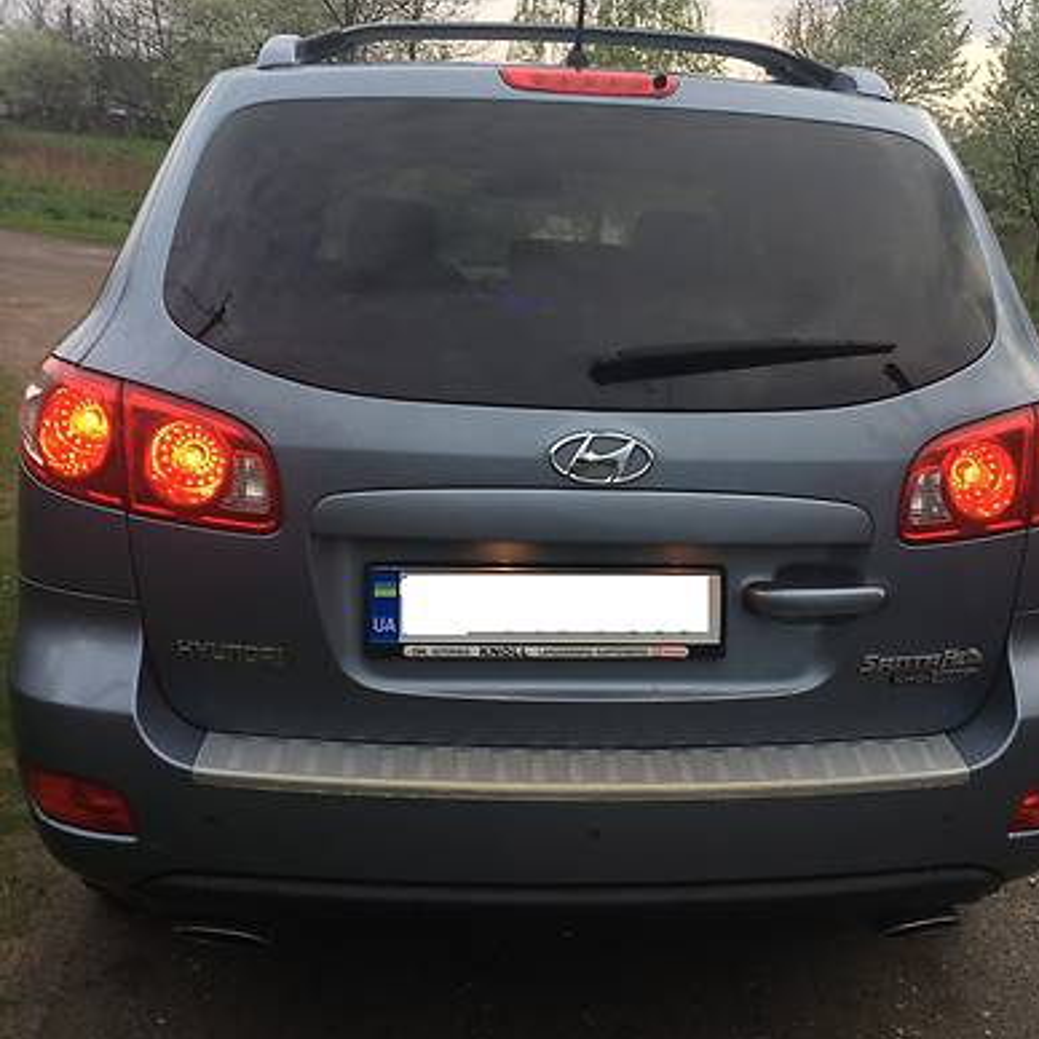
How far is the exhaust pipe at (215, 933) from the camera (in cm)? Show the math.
Edge pixels: (173, 929), (268, 938)
Actual span ≈ 16.2 cm
Span in pixels = √((268 − 173)² + (938 − 929)²) = 95 px
Focal length ≈ 1350 px
Distance from the camera = focal length × actual span / span in pixels = 1350 × 16.2 / 95 = 230.2 cm
